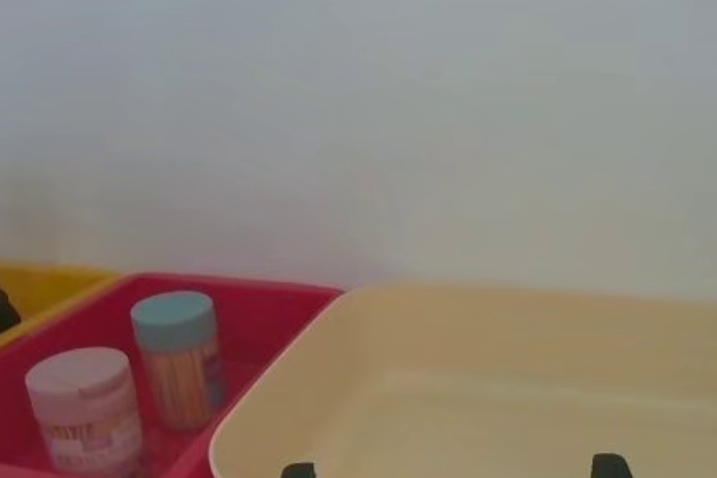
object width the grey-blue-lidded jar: 0.041m
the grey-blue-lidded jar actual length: 0.084m
